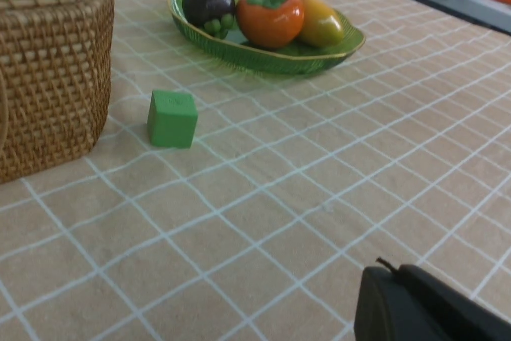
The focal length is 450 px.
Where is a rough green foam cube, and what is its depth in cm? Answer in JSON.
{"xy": [171, 123], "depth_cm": 36.2}
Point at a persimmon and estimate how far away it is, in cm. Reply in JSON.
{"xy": [269, 18], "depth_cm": 52.7}
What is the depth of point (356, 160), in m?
0.414
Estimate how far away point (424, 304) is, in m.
0.094
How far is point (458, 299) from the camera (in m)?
0.095
